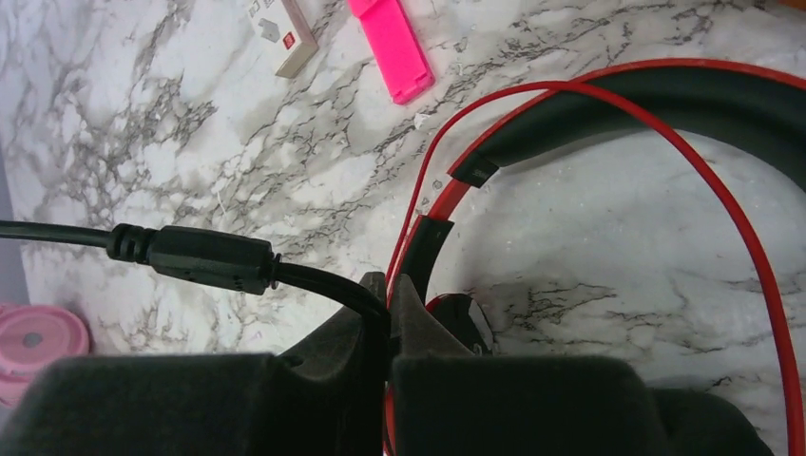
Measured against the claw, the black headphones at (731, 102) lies right.
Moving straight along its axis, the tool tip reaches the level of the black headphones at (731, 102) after 3.8 centimeters.
